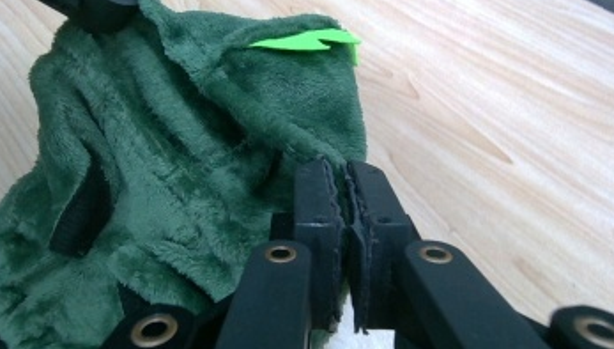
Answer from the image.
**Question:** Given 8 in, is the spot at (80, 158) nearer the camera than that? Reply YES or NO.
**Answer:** YES

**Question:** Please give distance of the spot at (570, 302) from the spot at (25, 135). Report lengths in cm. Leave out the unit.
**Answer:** 33.0

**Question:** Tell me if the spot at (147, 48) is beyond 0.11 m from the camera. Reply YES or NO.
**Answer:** YES

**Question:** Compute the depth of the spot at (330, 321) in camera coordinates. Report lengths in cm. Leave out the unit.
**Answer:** 8.2

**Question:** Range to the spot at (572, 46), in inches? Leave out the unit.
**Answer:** 11.4

